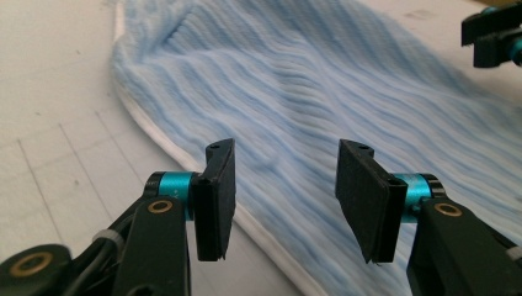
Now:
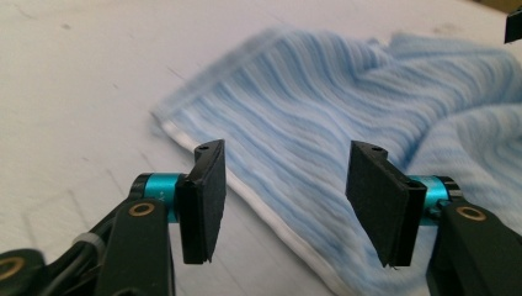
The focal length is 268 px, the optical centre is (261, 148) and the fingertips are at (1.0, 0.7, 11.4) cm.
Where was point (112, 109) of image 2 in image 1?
[71, 72]
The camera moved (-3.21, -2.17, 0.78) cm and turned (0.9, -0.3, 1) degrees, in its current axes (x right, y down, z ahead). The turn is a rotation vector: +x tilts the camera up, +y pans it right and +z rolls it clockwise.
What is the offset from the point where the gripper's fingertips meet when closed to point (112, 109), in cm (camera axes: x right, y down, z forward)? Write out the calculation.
In image 1: (71, 72)
Lens distortion: small
Without the rotation = (71, 72) rotated by (-0.9, 0.3, -1) degrees = (73, 80)
Parallax in x = 73 - 112 = -39 px
Pixels from centre = 73 - 261 = -188 px
Depth = (focal length * move right - pixels from centre * move ahead) / parallax = (268 * (-3.21) - (-188) * 0.78) / (-39) = (-860.28 - (-146.64)) / (-39) = -713.64 / (-39) = 18.3 cm
Right of the camera = (x - centre x) * depth / focal length = (112 - 261) * 18.3 / 268 = -10.2 cm
Down from the camera = (y - centre y) * depth / focal length = (109 - 148) * 18.3 / 268 = -2.7 cm
Offset = (right, down, depth) - fingertips = (-10.2, -2.7, 18.3) - (1.0, 0.7, 11.4) = (-11.2, -3.4, 6.9) cm
Would closing now pinch that exact spot? no
